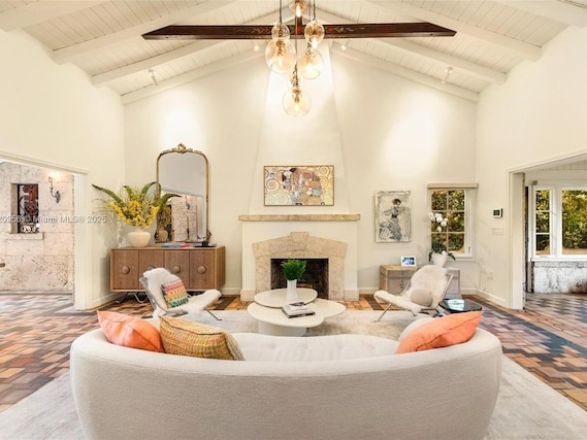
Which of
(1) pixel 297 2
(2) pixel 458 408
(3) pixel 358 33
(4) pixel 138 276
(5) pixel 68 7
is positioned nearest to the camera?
(2) pixel 458 408

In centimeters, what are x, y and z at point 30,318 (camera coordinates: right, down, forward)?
(-346, 131, 400)

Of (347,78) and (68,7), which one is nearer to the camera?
(68,7)

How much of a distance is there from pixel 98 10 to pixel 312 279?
478 cm

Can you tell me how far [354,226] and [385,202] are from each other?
0.77 meters

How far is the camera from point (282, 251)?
492 centimetres

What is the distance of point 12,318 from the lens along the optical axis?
13.2ft

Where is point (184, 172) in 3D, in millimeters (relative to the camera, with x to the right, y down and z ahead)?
(-1930, -842, 5274)

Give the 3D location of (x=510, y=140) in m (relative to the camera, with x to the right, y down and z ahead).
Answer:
(3.19, -1.17, 4.19)

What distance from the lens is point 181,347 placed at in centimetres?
136

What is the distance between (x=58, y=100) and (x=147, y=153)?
1.53 metres

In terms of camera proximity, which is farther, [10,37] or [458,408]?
[10,37]

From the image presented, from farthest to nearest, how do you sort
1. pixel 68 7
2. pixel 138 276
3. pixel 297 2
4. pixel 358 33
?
pixel 138 276, pixel 358 33, pixel 68 7, pixel 297 2

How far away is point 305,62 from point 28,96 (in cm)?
336

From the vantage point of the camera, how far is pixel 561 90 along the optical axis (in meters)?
3.24

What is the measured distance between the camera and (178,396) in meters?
1.20

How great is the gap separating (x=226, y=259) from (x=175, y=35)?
344 cm

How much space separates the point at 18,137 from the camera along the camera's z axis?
3368 millimetres

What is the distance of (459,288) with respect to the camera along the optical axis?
188 inches

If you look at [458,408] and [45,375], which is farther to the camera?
[45,375]

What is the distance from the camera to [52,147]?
3.83 metres

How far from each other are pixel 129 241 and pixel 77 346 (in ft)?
13.9

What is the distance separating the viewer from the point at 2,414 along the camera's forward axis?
2.01 metres
